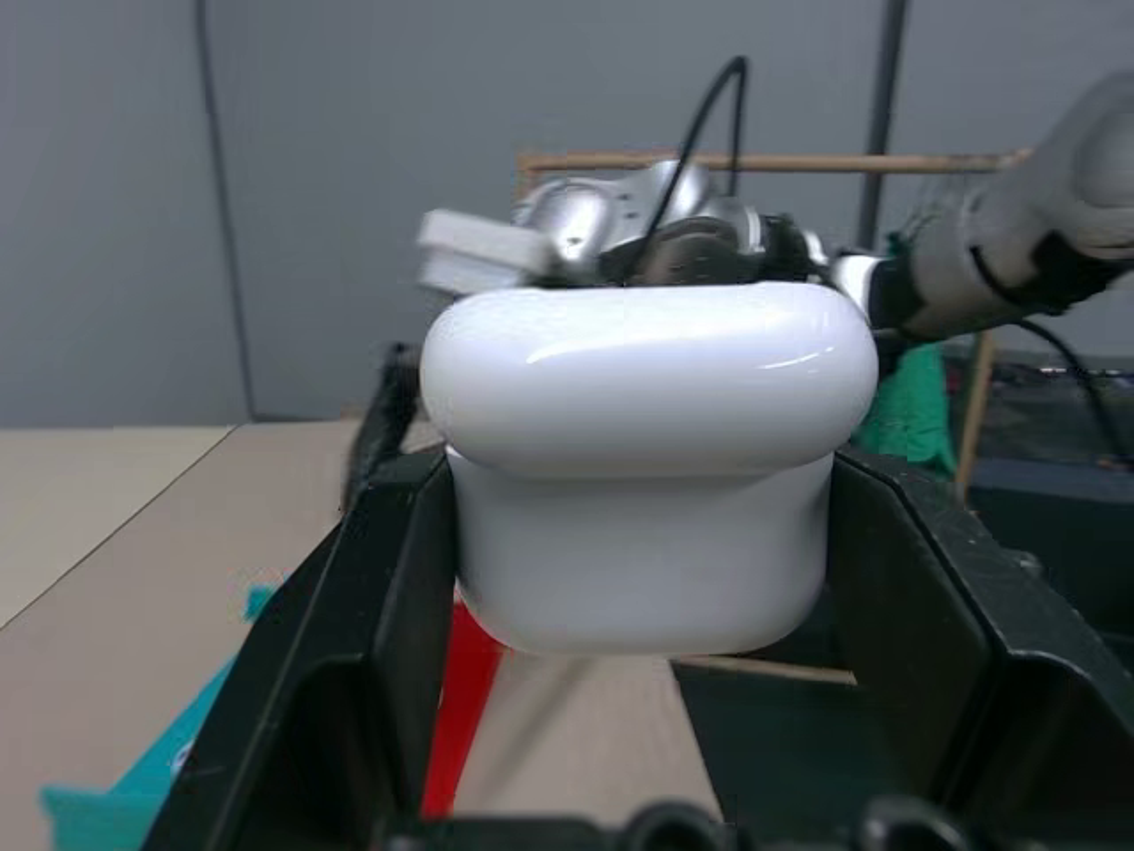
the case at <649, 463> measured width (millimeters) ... 48
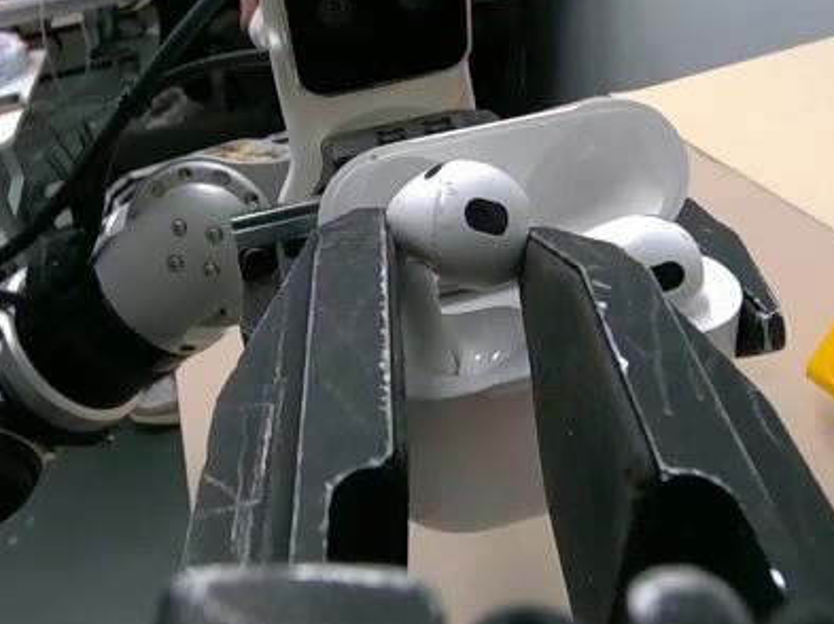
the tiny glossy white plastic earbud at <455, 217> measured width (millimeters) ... 16
